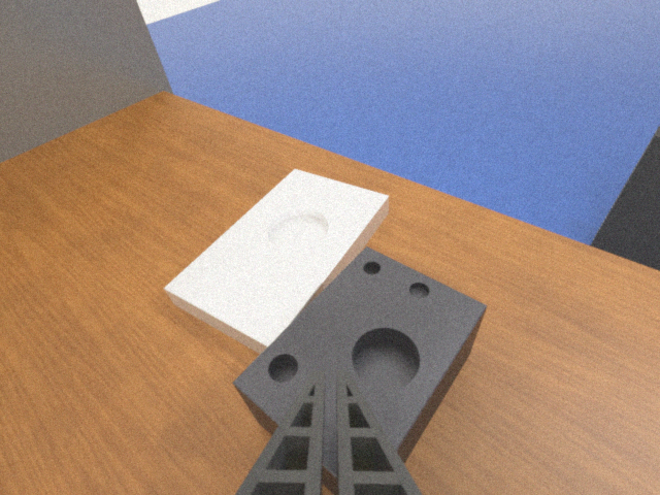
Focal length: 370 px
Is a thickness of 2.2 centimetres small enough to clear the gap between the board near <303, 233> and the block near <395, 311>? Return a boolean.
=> false
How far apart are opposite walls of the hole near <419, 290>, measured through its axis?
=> 0.9 centimetres
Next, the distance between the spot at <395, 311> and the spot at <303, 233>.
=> 11.2 centimetres
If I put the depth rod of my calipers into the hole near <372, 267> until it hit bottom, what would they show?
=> 0.5 centimetres
